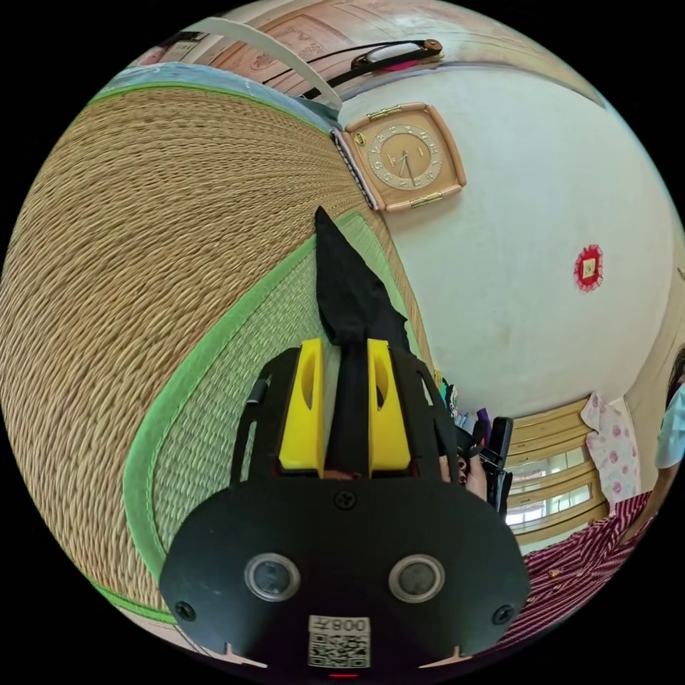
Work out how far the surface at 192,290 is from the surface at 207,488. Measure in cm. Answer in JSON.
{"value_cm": 12.0}
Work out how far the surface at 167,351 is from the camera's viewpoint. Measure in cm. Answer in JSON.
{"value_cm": 8.5}
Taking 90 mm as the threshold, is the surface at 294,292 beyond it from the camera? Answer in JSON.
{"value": true}
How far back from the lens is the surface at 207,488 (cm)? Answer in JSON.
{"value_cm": 7.8}
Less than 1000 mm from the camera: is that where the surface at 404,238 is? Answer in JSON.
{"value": true}
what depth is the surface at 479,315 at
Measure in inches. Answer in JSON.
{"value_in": 37.2}
